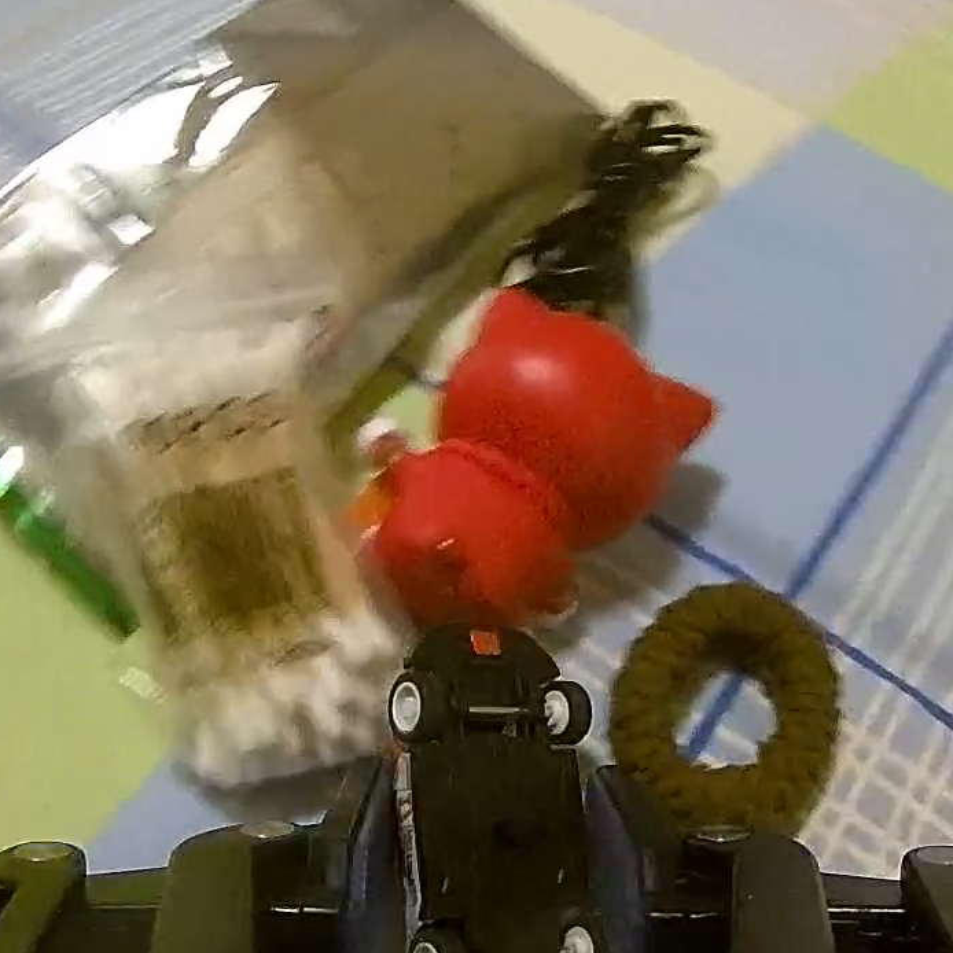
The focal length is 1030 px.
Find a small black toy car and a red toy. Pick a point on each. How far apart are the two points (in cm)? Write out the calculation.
Small black toy car: pixel (488, 722), depth ≈ 13.6 cm
Red toy: pixel (563, 438), depth ≈ 17.6 cm
Difference in the image plane ≈ 4.4 cm
Depth difference = 17.6 − 13.6 = 4.0 cm
Total distance = √(difference in the image plane² + depth difference²) = √(4.4² + 4.0²) = 5.9 cm
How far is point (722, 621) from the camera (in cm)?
18.3
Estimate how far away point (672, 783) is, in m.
0.168
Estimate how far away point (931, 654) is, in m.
0.198
